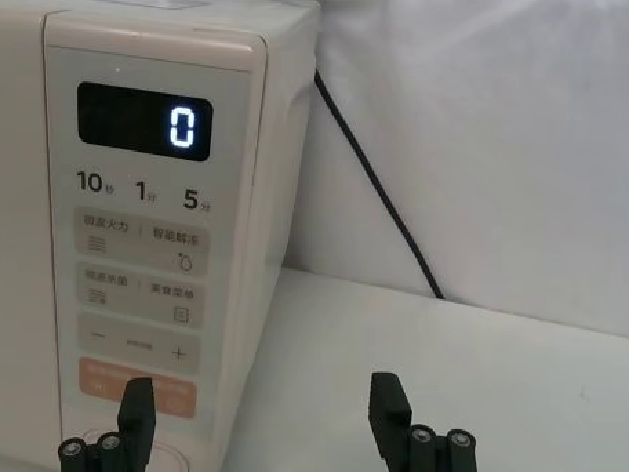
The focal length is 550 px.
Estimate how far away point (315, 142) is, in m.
0.50
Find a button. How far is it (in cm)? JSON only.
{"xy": [171, 467], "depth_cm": 27.4}
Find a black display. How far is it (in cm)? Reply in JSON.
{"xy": [144, 122], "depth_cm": 20.3}
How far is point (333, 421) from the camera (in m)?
0.37
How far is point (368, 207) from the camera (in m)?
0.51
